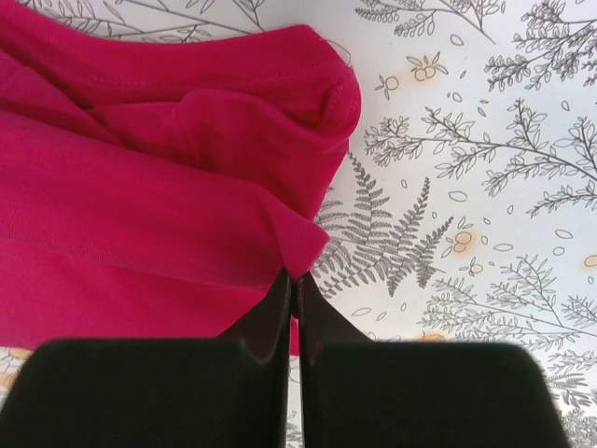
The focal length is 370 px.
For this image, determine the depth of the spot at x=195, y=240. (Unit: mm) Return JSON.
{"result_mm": 142}
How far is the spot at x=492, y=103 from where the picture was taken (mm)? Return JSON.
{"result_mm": 166}
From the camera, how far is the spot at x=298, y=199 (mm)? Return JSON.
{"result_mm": 173}
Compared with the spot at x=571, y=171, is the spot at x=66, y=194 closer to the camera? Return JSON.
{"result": true}
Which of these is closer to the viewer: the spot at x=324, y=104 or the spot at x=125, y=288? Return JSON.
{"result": "spot at x=324, y=104"}
